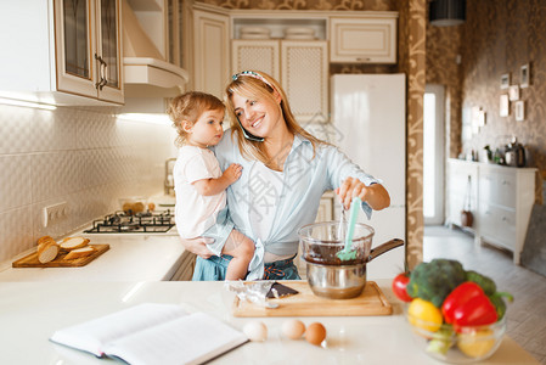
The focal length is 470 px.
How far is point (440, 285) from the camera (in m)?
0.848
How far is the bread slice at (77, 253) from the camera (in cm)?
183.0
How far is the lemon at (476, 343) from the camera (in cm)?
82.0
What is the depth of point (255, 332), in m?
0.980
